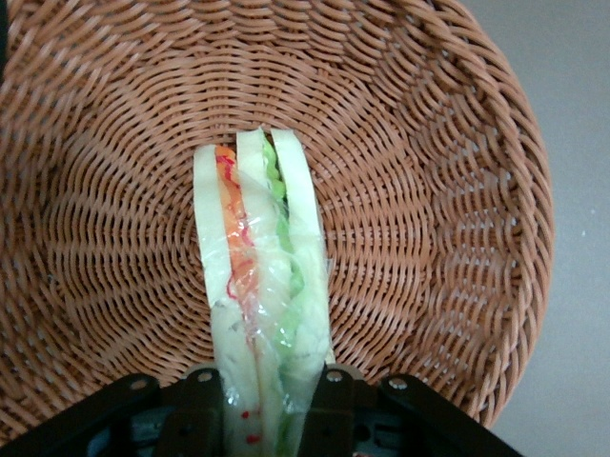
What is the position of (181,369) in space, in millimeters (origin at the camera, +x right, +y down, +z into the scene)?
(-73, 79, 213)

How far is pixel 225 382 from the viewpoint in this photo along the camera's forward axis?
119 mm

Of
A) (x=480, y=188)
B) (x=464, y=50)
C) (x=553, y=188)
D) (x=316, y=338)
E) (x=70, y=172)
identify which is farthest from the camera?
(x=553, y=188)

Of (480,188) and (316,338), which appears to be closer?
(316,338)

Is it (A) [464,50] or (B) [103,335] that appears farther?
(B) [103,335]

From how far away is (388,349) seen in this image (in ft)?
0.70

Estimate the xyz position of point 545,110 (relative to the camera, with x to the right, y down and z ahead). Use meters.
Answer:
(0.140, -0.072, 0.215)

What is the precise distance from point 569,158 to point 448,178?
90 millimetres

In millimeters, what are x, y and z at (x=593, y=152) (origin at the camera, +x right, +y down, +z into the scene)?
(170, -48, 219)

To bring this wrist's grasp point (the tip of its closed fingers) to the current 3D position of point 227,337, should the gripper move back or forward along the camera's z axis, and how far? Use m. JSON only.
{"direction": "back", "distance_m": 0.040}

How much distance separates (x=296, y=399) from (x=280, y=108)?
14.2cm

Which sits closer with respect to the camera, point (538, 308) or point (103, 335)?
point (538, 308)

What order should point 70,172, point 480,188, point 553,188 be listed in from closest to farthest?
point 480,188, point 70,172, point 553,188

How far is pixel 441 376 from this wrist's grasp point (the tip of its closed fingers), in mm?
89

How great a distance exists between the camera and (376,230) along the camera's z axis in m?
0.20

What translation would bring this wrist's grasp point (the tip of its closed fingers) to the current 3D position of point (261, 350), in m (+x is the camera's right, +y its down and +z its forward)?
(-0.003, -0.013, -0.041)

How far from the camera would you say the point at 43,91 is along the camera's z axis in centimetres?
17.8

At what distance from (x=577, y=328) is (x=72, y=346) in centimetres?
30.4

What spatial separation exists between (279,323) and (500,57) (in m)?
0.14

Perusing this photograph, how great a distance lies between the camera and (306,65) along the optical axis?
19.5cm

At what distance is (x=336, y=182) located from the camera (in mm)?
200

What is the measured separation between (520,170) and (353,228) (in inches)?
3.32

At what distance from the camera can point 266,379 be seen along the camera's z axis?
0.393 feet

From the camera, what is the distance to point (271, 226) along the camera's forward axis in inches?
5.50

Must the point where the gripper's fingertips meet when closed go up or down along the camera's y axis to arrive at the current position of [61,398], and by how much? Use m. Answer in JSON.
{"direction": "down", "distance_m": 0.036}

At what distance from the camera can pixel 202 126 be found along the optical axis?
0.20 metres

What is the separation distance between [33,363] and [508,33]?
1.041 ft
